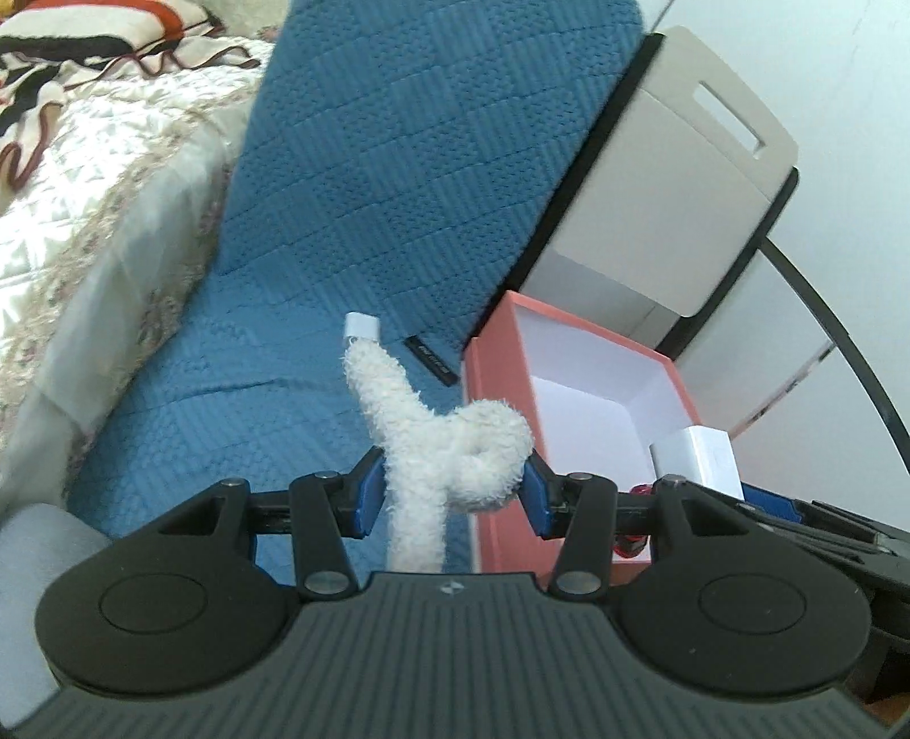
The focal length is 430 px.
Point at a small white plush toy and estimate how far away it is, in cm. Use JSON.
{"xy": [462, 460], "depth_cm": 14.0}
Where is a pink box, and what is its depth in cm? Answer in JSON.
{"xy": [595, 396], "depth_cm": 65.8}
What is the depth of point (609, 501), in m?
0.091
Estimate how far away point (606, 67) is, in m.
0.355
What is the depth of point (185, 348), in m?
0.389
